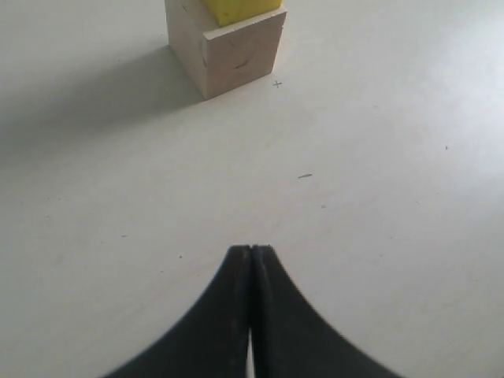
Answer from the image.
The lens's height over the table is 31 cm.
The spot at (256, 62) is 3 cm above the table.
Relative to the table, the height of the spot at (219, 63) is 5 cm.
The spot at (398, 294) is 0 cm above the table.
